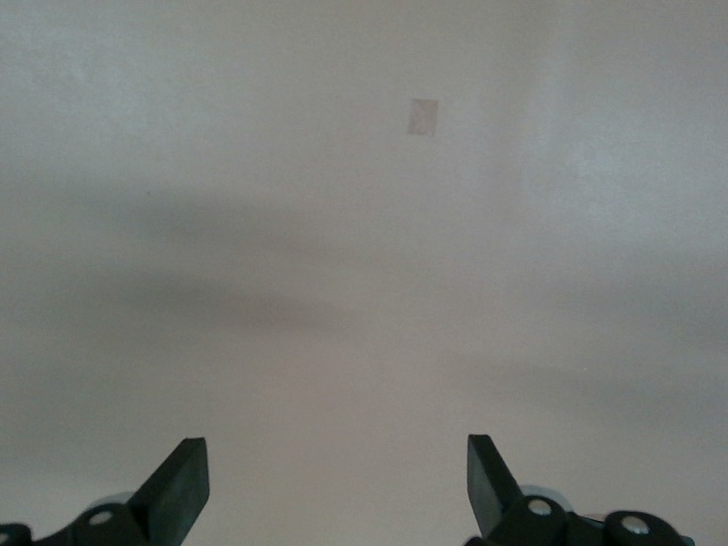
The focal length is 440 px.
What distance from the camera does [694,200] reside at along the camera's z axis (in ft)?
1.270

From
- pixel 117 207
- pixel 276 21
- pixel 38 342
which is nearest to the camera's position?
pixel 276 21

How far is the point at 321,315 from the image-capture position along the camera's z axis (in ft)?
1.361

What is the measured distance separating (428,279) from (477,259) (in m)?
0.048

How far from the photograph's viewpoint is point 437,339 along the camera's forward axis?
0.418 m

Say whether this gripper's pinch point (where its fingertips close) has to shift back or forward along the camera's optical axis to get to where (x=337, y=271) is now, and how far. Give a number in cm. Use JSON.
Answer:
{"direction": "forward", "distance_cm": 24.2}

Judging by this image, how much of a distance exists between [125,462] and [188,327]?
6.54 inches

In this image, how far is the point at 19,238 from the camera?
40.4cm

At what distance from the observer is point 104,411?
0.439 metres

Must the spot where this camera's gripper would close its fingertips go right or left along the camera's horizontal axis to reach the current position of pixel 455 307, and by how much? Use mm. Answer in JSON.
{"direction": "right", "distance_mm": 92}

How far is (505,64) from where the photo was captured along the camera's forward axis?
0.367 metres

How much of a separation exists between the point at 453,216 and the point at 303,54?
0.619ft

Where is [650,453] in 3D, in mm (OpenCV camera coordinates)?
(283, 176, 438)

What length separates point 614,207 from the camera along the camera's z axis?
0.390 meters

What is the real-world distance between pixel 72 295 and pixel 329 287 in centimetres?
24.5

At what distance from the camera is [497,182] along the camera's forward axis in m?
0.387

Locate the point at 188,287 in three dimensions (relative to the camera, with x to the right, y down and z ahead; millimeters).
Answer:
(-168, 9, 411)

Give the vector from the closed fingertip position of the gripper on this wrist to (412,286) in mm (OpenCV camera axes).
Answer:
(52, -55, 244)

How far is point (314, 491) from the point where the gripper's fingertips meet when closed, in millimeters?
334

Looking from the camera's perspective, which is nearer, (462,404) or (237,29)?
(237,29)

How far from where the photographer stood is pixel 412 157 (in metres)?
0.385

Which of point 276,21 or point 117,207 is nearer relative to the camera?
point 276,21

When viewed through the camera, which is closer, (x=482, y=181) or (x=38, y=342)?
(x=482, y=181)

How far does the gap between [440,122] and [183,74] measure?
22.3 centimetres

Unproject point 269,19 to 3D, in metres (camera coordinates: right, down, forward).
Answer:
(-0.082, -0.214, 0.363)

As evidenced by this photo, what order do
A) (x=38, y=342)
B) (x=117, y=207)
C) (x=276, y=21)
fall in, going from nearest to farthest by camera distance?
(x=276, y=21) → (x=117, y=207) → (x=38, y=342)

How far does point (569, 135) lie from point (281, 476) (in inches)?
16.73
